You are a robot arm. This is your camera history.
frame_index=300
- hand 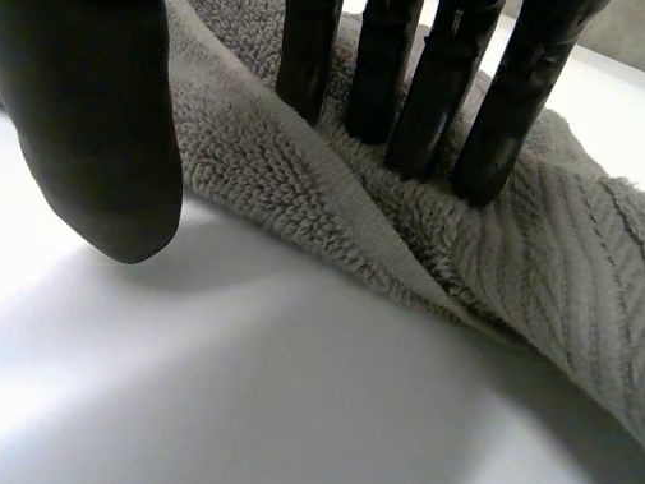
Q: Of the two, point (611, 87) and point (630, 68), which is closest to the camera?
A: point (611, 87)
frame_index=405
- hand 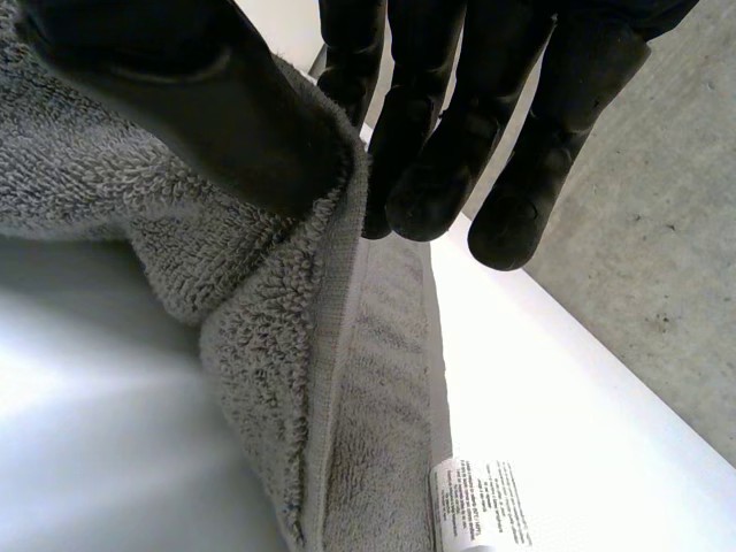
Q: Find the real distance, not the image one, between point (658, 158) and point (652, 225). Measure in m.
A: 0.087 m
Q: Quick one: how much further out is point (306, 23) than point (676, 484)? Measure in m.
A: 0.467 m
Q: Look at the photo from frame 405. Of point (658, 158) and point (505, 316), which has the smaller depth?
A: point (505, 316)
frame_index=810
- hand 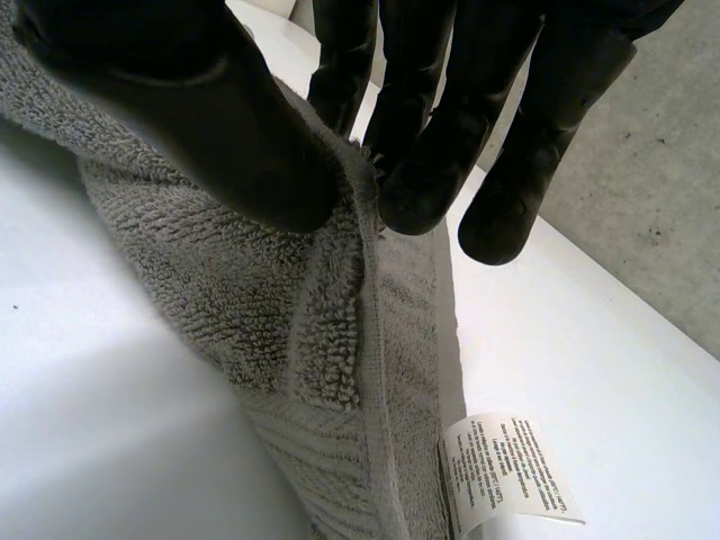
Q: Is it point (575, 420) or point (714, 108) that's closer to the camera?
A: point (575, 420)
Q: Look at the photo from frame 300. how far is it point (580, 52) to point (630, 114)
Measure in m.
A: 0.211 m
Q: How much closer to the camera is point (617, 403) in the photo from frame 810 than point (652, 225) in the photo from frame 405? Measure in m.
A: 0.248 m
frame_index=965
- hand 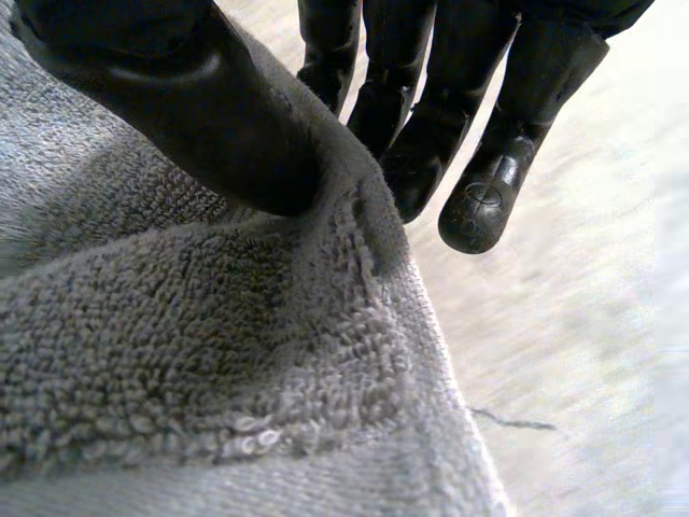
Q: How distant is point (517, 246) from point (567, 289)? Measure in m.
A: 0.076 m
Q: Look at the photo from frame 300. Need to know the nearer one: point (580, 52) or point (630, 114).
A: point (630, 114)
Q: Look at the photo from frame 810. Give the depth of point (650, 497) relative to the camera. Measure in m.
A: 0.262 m
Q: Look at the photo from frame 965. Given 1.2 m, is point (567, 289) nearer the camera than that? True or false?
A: true
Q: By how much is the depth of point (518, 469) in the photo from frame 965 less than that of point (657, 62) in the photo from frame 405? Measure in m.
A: 0.094 m
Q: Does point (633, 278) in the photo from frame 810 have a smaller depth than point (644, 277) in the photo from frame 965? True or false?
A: false
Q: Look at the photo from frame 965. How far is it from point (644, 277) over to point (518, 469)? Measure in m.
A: 0.264 m
